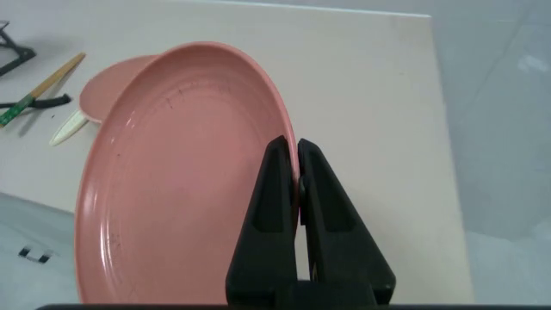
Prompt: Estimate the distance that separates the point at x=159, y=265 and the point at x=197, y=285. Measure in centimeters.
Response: 3.1 centimeters

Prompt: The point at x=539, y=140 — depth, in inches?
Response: 28.3 inches

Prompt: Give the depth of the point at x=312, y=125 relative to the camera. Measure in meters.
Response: 0.340 meters

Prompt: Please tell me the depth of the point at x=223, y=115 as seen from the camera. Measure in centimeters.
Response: 15.9 centimeters

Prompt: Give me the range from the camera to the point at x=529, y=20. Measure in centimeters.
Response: 53.7 centimeters

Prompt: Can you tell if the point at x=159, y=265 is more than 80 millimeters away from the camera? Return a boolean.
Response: true

